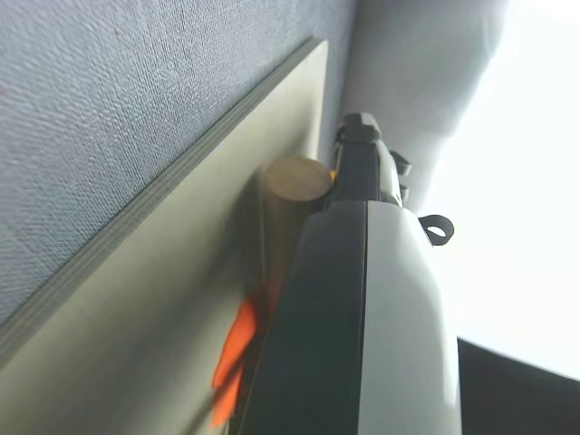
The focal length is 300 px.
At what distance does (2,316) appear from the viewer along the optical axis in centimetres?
4.8

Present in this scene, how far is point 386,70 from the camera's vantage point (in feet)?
0.724

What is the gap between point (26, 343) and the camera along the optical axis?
4.8 centimetres

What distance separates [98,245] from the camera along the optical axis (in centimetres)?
6.0

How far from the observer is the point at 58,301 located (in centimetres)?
5.3

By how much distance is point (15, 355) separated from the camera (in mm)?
47

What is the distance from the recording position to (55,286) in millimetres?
54

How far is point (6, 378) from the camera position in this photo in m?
0.046
